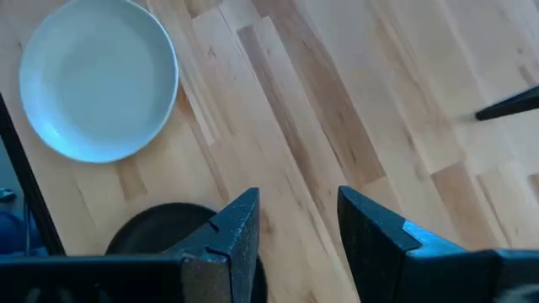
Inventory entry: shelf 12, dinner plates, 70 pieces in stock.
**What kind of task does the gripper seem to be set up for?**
Handling dishes

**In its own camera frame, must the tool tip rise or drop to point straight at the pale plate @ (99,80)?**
Up.

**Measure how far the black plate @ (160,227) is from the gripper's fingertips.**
Approx. 26.7 centimeters.

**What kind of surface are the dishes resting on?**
A light wooden tabletop

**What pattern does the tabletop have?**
Wood grain in joined strips

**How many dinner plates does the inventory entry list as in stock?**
The entry lists 70 dinner plates in stock.

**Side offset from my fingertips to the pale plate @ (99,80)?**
Left 23.1 centimeters.

